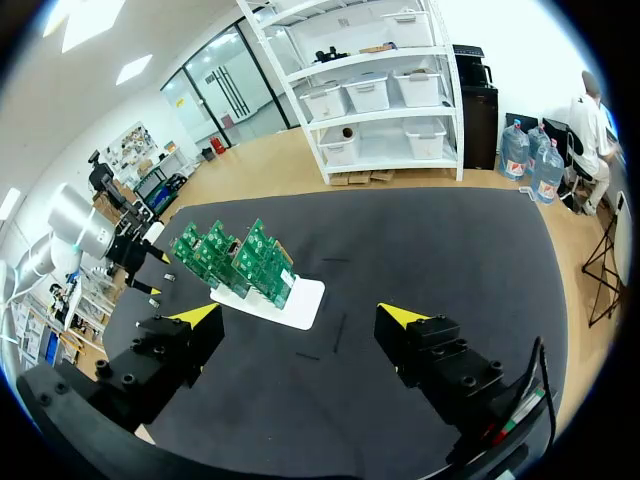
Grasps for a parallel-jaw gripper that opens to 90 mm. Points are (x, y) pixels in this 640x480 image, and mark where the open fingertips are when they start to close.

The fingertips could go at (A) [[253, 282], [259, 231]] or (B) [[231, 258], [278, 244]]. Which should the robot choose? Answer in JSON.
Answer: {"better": "B", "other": "slips"}

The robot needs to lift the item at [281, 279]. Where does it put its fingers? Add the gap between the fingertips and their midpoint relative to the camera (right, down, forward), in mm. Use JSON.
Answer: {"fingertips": [[233, 277], [279, 231]], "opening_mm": 78, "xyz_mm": [-58, 25, 241]}

